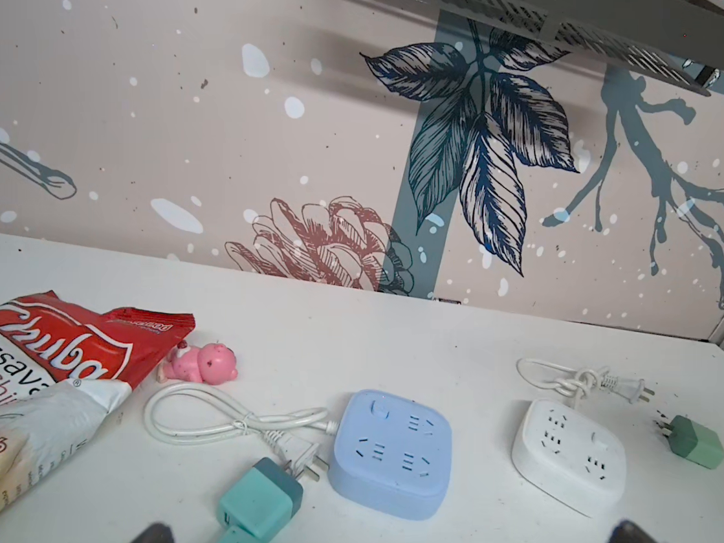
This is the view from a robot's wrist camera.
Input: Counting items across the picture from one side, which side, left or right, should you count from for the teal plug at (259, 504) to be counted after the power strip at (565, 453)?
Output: right
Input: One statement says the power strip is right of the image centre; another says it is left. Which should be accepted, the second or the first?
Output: the first
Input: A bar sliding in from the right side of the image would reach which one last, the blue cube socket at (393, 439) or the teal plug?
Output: the teal plug
